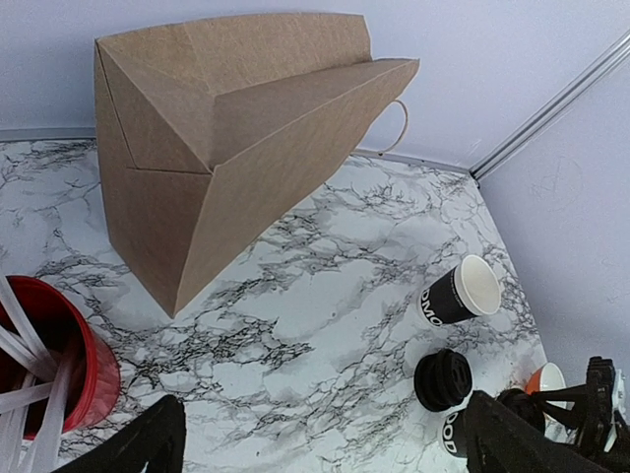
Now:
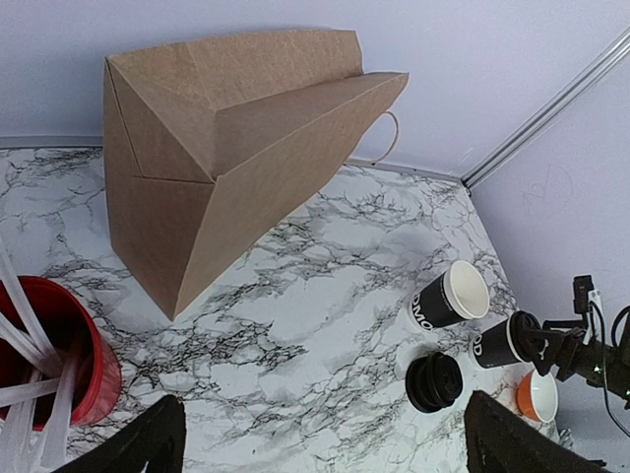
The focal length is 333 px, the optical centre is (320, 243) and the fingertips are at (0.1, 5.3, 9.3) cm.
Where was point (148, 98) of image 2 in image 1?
[140, 83]
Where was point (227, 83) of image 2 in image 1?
[228, 66]
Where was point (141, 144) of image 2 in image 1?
[133, 132]
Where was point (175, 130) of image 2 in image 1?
[169, 116]
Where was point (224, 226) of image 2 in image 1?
[225, 219]
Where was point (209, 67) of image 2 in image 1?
[207, 49]
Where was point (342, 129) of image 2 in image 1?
[350, 117]
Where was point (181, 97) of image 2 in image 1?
[177, 80]
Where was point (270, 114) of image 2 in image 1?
[274, 99]
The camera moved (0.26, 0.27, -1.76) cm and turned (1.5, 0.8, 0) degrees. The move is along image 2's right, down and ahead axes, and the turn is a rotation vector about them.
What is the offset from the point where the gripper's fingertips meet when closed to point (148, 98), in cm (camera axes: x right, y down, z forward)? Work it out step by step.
In image 1: (140, 83)
Lens distortion: too large to triangulate
Depth by eye ≈ 15.6 cm
Right of the camera ≈ -9.6 cm
Down from the camera ≈ -8.0 cm
Offset = (right, down, depth) - fingertips = (-9.6, -8.0, 15.6) - (0.1, 5.3, 9.3) = (-9.7, -13.3, 6.3) cm
Between the fingers? no
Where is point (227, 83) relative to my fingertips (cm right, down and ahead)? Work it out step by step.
In image 1: (228, 66)
Lens distortion: too large to triangulate
Depth by eye ≈ 21.6 cm
Right of the camera ≈ -6.7 cm
Down from the camera ≈ -11.6 cm
Offset = (right, down, depth) - fingertips = (-6.7, -11.6, 21.6) - (0.1, 5.3, 9.3) = (-6.8, -16.9, 12.3) cm
Between the fingers? no
